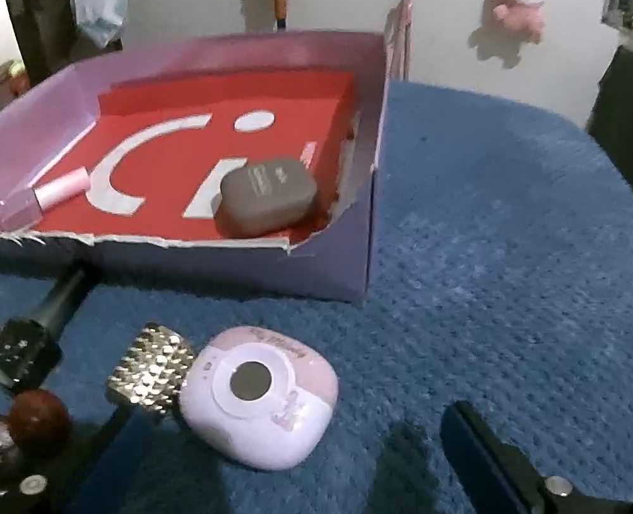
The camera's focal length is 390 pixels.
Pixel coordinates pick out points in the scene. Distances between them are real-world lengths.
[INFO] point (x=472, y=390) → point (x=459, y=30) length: 130.5cm
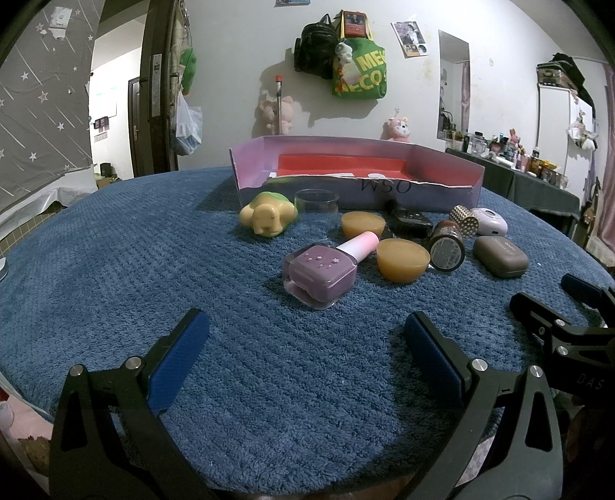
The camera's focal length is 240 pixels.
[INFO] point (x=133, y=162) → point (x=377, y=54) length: 415.9cm
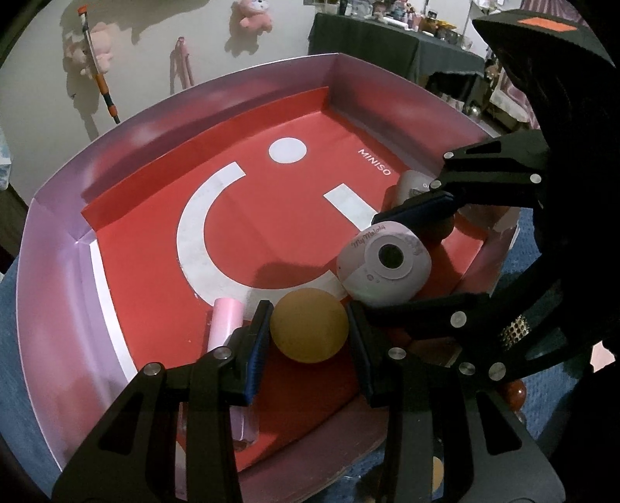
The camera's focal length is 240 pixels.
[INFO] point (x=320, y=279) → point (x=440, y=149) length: 15.5cm
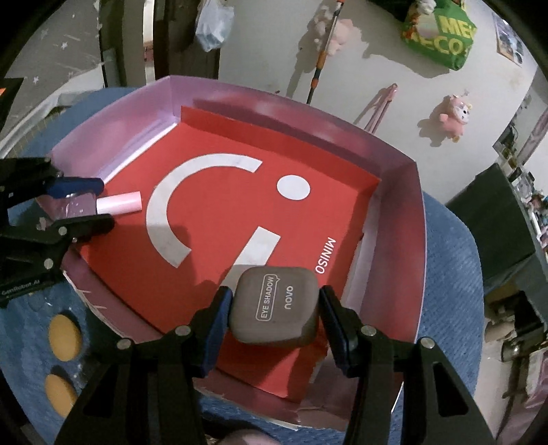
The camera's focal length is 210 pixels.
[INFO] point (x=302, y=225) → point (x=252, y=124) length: 12.3cm
